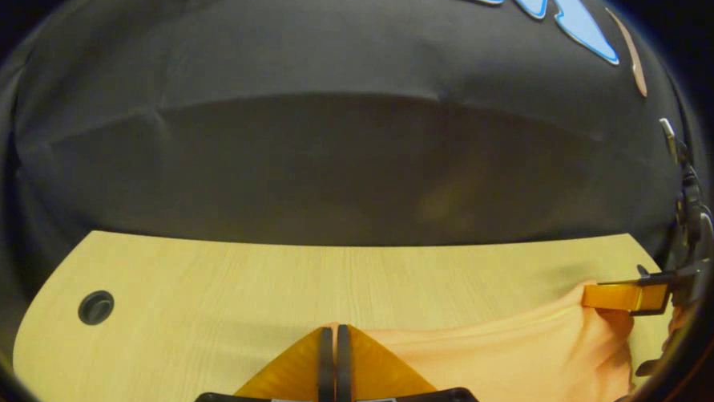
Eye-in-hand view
Find the depth of the point at column 538, row 202. Round it. 0.31 metres, roughly.
Camera distance of the point at column 473, row 154? Round it. Depth: 0.27 metres.
The point at column 218, row 294 or the point at column 245, row 153, which one's closer? The point at column 218, row 294.
Camera-to-point at column 428, row 333 range? Round it. Approximately 0.20 metres.
Distance, the point at column 296, row 128 to the point at column 218, row 294? Round it. Straight line: 0.20 metres.
Tell me how far into the scene the point at column 296, row 128 sits, measured from the camera. Round it. It's about 0.25 metres away.
What's the distance to the point at column 432, row 120 from the camera position? Round it. The camera is 0.25 metres from the point at column 432, row 120.
Say how far the point at column 245, row 153 is from the point at column 473, row 154. Round it. About 0.25 metres.
